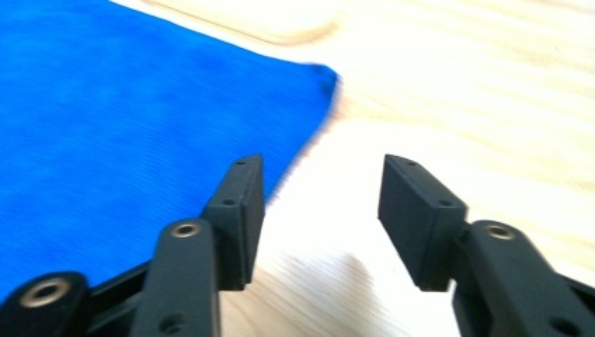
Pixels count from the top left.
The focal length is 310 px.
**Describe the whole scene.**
A black two-jawed gripper reaches in from the bottom of the view over a pale wooden surface. A bright blue cloth lies flat on the left, with one corner pointing toward the middle. Part of a pale, rounded object shows at the top edge.

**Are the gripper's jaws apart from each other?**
Yes, there is an open gap between the two jaws.

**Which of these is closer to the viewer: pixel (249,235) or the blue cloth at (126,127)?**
pixel (249,235)

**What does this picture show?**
It shows an open black gripper above a light wood surface with a blue cloth spread on it.

